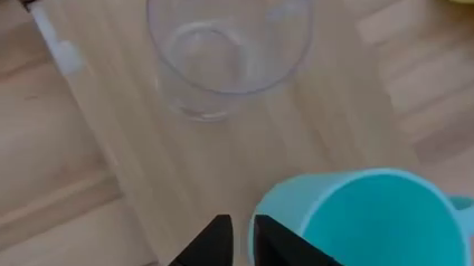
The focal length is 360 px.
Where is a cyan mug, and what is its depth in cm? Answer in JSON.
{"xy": [410, 253], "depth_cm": 18.7}
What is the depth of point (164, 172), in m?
0.23
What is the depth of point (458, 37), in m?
0.31
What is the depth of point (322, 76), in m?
0.25
